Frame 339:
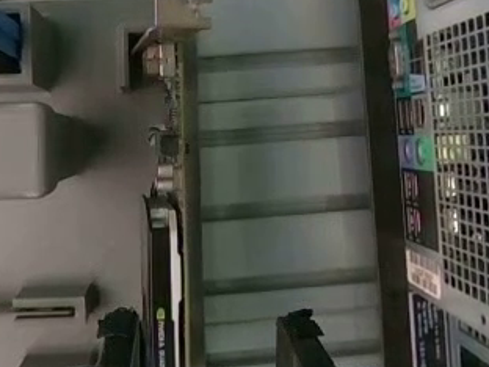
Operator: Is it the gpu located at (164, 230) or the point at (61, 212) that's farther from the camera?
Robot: the point at (61, 212)
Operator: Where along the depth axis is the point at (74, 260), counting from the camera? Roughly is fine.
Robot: 32 cm
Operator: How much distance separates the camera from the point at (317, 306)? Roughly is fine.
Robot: 34 cm
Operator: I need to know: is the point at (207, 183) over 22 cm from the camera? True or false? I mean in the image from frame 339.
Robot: true
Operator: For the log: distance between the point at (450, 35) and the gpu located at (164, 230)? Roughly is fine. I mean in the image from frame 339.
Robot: 14 cm
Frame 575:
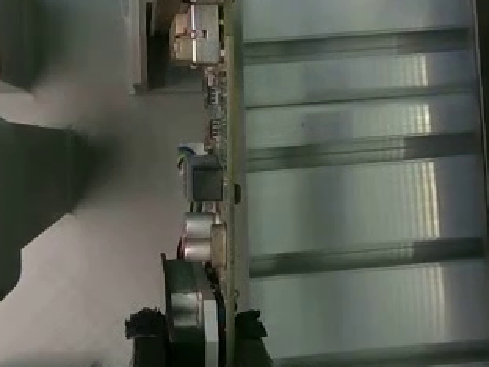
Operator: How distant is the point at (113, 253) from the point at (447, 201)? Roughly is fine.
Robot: 13 cm
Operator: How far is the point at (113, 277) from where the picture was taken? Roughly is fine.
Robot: 22 cm
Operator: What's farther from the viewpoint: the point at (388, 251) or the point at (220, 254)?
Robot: the point at (388, 251)
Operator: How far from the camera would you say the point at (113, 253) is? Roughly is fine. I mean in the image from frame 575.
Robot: 22 cm
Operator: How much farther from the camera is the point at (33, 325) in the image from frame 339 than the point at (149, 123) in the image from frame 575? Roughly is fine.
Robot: 9 cm
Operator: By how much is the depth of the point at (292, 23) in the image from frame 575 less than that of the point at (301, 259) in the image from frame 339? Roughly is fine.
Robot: 11 cm
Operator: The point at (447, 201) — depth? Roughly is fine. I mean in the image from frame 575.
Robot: 24 cm
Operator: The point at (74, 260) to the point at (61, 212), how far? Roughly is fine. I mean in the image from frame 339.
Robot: 3 cm
